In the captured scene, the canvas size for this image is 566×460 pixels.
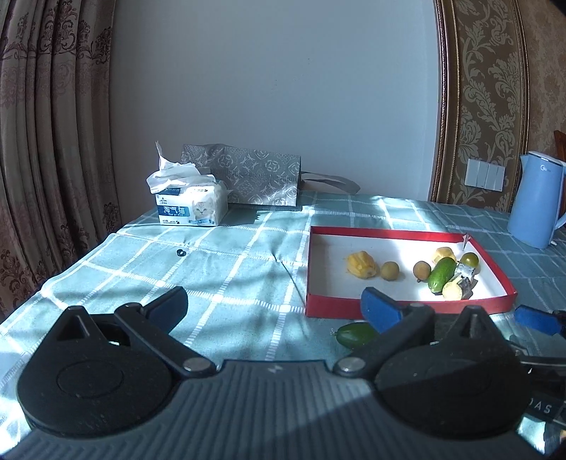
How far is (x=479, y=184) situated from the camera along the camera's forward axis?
2.204 ft

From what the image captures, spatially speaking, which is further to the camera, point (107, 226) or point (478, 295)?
point (107, 226)

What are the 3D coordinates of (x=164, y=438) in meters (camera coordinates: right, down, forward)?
(-0.021, 0.040, 0.034)

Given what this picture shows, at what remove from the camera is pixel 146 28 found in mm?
740

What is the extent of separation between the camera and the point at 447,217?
1.886ft

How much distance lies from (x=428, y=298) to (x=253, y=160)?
45.0 centimetres

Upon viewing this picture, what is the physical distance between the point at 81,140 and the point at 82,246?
390mm

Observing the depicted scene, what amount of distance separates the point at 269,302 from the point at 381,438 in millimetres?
288

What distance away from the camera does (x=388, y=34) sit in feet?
2.037

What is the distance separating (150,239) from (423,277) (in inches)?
18.35

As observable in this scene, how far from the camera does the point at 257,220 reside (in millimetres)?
538

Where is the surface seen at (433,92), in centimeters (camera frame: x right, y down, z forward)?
(50.0, -41.5, 64.4)

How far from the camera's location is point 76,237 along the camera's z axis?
755 mm

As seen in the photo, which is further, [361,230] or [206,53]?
[206,53]

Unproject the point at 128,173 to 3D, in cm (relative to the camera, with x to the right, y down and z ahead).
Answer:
(-63.5, -21.9, 101.1)

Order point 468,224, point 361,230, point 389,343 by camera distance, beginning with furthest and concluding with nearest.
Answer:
point 468,224 > point 361,230 > point 389,343

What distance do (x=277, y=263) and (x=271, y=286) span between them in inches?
2.18

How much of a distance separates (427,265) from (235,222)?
1.201 feet

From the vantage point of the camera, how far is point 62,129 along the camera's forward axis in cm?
61.4

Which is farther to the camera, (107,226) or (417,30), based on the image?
(107,226)

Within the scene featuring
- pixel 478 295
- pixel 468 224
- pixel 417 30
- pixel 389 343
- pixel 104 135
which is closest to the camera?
pixel 389 343

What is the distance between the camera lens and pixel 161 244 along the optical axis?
43.6cm

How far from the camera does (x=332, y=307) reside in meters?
0.277
